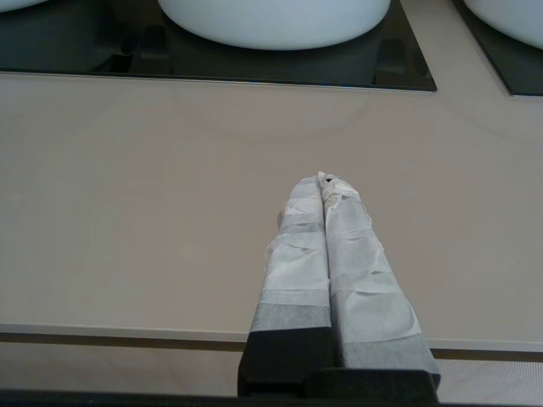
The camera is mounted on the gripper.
| depth of the beige counter located at column 98, row 215 | 0.251m. |
| the spot at column 450, row 308 depth from viewpoint | 0.201m. |
| range to the spot at column 151, row 18 | 0.439m. |
| lens-to-spot at column 185, row 115 distance | 0.315m. |
| distance from the beige counter located at column 98, row 215 to the spot at column 450, row 308 | 0.231m. |
| measured depth of the spot at column 116, row 107 | 0.323m. |
